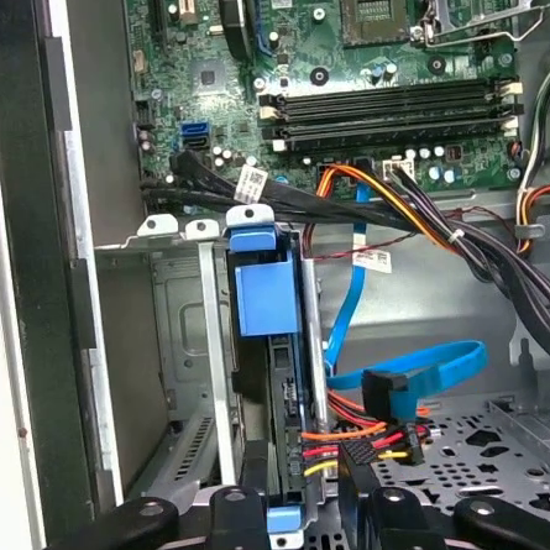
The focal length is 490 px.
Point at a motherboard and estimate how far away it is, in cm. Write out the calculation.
Pixel: (286, 74)
Opposite edges: (132, 82), (517, 82)
Span in the image = 517 - 132 = 385 px
Real span ≈ 24.1 cm
Distance from the camera = focal length · real span / span in the image = 490 · 24.1 / 385 = 30.7 cm
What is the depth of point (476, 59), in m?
0.312
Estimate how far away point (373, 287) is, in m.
0.339
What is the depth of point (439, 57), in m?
0.312
